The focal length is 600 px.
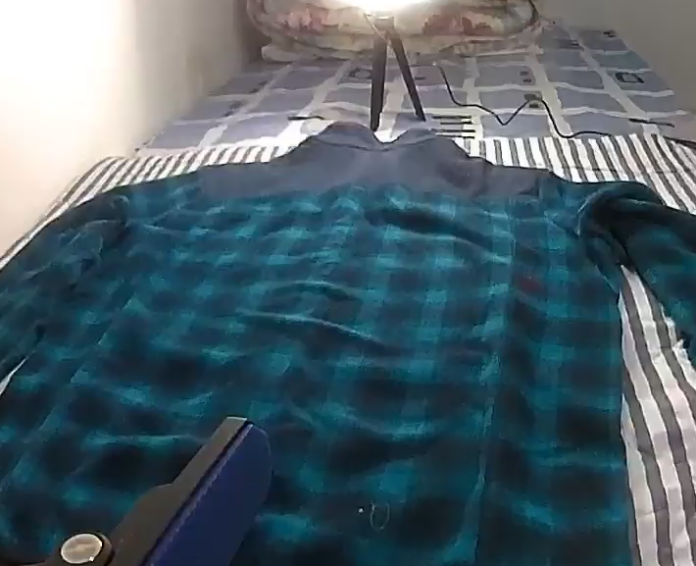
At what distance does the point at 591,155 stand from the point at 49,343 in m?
0.691

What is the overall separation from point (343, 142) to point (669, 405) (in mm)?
556

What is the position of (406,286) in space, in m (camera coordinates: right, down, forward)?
(0.051, 0.003, 0.522)

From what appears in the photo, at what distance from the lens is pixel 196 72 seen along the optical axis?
127.2 cm

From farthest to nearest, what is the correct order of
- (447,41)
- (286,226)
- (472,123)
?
(447,41)
(472,123)
(286,226)

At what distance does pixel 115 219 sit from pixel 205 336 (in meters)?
0.260

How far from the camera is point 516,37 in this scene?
126.7 cm

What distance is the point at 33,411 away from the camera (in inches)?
16.29

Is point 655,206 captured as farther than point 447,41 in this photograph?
No

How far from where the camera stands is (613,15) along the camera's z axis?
1663mm

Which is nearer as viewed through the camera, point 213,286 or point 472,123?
point 213,286

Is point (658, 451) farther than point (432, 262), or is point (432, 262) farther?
point (432, 262)

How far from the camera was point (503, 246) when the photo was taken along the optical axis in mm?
547

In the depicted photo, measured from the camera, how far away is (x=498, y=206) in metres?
0.624

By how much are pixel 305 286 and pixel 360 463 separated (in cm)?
20.0

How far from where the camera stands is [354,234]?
60.0cm

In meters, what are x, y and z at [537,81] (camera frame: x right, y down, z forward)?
(0.363, -0.398, 1.095)

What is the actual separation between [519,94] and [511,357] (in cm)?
74.8

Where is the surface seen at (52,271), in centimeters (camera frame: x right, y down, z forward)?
(-30.9, -0.7, 56.8)

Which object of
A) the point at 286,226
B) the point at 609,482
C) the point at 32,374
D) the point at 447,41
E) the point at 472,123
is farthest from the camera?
the point at 447,41

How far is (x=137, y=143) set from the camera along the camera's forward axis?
1094mm

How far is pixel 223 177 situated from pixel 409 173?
24.1 cm

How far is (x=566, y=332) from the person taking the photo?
441mm
